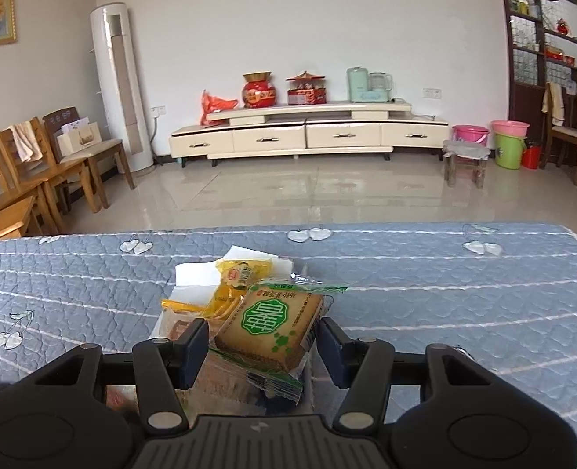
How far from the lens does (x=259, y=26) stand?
89.86 inches

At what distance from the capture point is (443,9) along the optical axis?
2023mm

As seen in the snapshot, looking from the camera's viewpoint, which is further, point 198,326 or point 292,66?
point 292,66

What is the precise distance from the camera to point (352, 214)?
68.61 inches

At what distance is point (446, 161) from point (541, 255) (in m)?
1.881

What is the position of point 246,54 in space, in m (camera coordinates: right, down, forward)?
(-0.313, -1.490, 2.405)

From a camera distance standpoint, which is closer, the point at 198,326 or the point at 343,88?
the point at 198,326

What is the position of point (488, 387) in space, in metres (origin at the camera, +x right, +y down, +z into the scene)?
(0.049, 0.035, 0.062)

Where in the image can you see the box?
[193,276]

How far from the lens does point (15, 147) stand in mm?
1540

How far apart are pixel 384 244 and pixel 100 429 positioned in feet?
1.442

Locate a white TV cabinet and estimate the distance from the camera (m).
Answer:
(307, 136), 2.443 m

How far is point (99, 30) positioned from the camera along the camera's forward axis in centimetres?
212.4

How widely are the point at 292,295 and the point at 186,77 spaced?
290.9cm

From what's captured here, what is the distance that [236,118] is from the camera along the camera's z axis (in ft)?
8.260

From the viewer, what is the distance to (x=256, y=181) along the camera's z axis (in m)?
2.291

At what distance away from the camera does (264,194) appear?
2.071 meters

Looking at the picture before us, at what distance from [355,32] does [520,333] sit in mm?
2611

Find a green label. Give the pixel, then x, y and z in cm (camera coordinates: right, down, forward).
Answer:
(270, 325), at (-0.7, 3.7, 13.1)

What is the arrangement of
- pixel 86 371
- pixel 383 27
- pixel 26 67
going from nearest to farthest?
pixel 86 371
pixel 26 67
pixel 383 27
